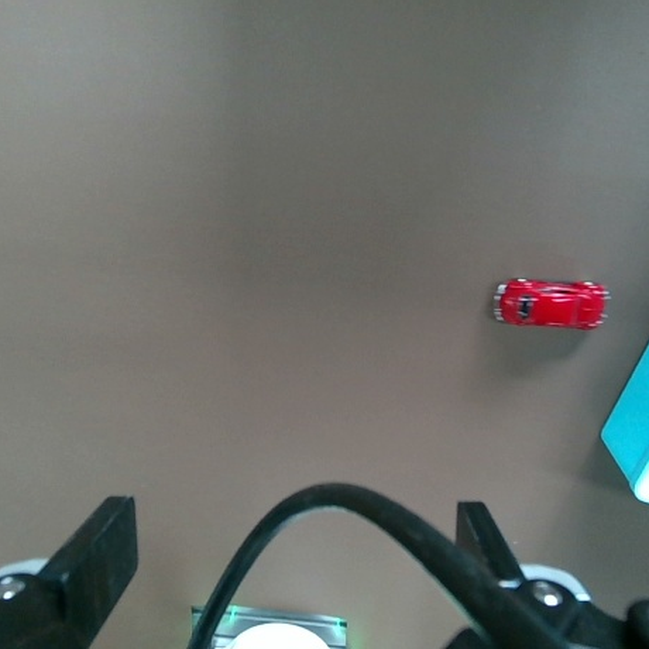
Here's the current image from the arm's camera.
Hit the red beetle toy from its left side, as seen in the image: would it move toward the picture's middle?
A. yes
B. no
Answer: B. no
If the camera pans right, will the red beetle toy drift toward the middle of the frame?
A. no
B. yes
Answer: B. yes
